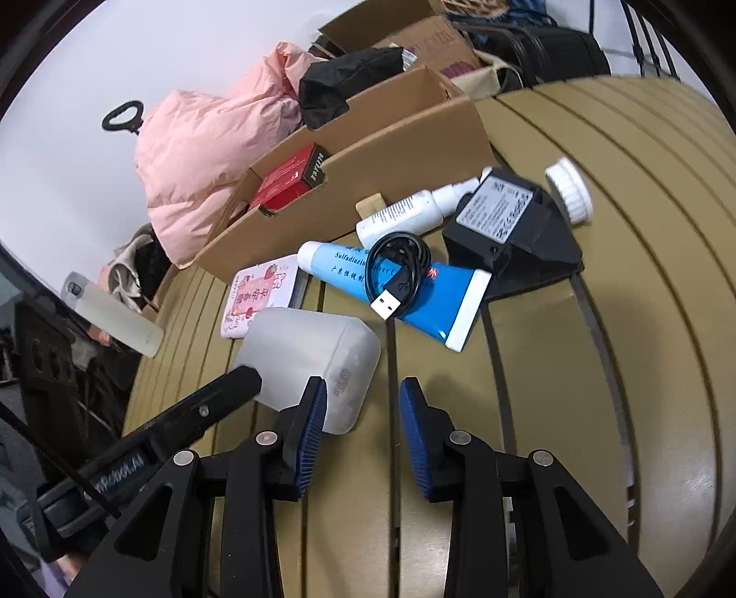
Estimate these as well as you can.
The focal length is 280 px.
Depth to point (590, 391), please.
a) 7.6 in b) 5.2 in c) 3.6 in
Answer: c) 3.6 in
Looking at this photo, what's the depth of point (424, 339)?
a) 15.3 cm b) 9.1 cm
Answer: a) 15.3 cm
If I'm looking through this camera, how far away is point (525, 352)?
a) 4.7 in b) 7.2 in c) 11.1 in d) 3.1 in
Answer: a) 4.7 in
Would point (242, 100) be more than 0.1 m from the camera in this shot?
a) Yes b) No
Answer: a) Yes
